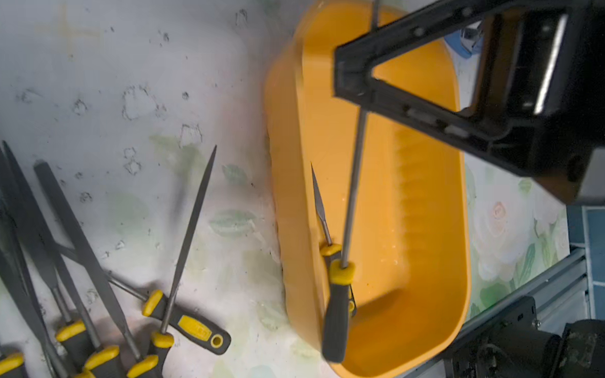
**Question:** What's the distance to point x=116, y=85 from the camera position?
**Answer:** I'd estimate 210 millimeters.

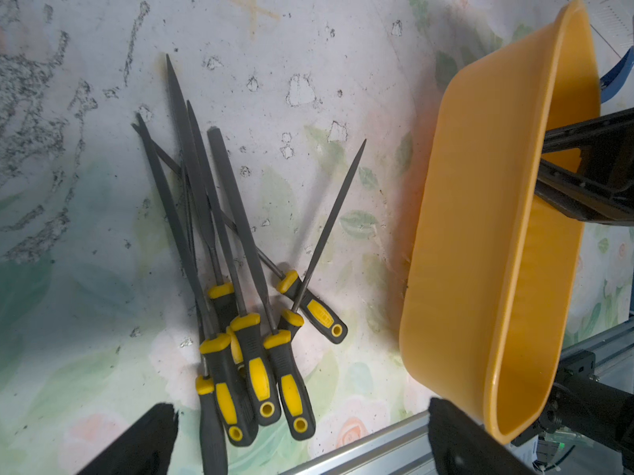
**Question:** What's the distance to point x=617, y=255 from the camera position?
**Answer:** I'd estimate 432 millimeters.

